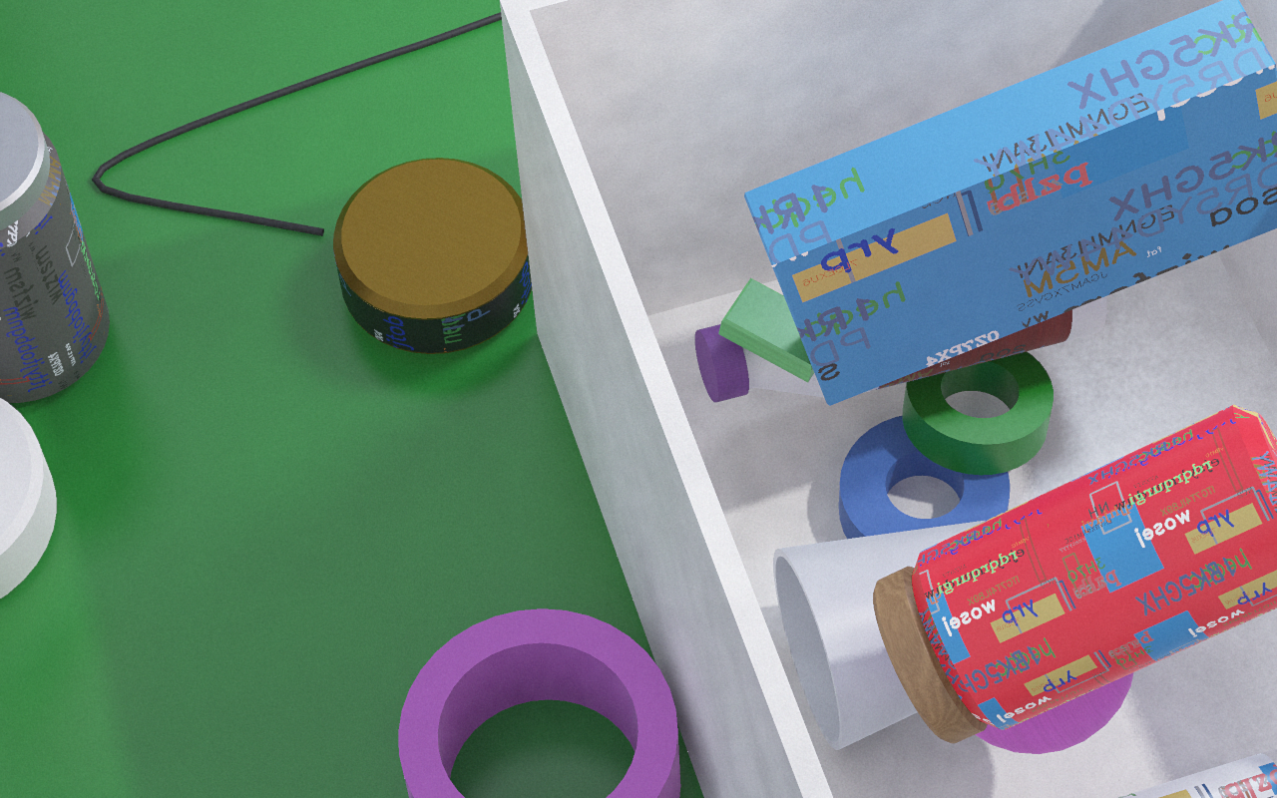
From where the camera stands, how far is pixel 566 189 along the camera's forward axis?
1.05m

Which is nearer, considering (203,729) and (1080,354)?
(203,729)

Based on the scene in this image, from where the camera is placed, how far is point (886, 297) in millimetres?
1082

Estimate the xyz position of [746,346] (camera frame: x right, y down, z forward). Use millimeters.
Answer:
(42, -20, 1151)

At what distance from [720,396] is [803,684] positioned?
119mm

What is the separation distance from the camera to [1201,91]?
1041 mm

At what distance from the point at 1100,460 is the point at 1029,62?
0.549 ft

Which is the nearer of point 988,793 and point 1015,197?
point 1015,197

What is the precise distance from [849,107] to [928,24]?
5.1 cm

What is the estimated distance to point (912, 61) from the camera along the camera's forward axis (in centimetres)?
117.9

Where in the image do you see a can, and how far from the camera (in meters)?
[433, 255], 1.251 meters

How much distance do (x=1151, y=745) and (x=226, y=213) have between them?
1.532 ft

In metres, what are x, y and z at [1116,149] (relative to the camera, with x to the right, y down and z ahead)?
(0.171, -0.089, 1.052)

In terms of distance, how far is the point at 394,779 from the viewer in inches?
45.57

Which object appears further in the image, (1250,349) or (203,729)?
(1250,349)

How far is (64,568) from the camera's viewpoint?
3.985ft

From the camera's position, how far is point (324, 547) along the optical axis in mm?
1216

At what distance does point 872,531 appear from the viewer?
118.6 centimetres
